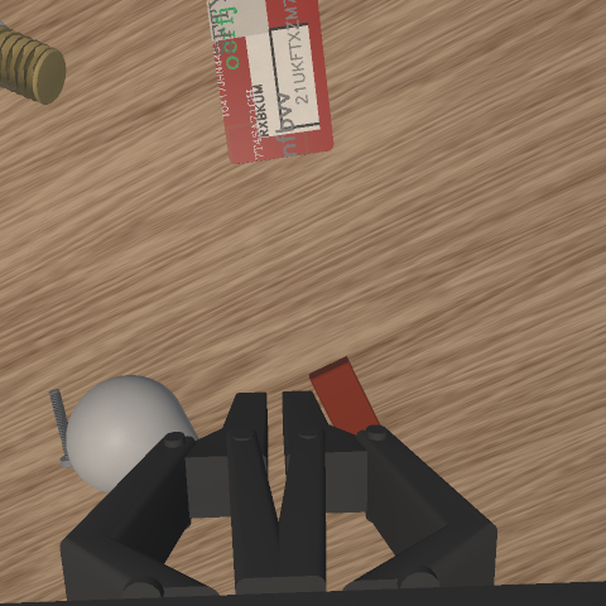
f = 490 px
1. wrist camera vertical offset from the gripper axis to the card
Up by 12.2 cm.
2. wrist camera vertical offset from the gripper axis to the bolt
Down by 5.8 cm.
3. wrist camera vertical offset from the gripper axis to the bulb seen at (x=120, y=427)
Down by 3.8 cm.
4. wrist camera vertical offset from the gripper axis to the point at (x=27, y=65)
Up by 11.9 cm.
5. wrist camera vertical offset from the gripper axis to the point at (x=10, y=494)
Down by 10.6 cm.
6. wrist camera vertical offset from the gripper axis to the point at (x=371, y=91)
Up by 11.5 cm.
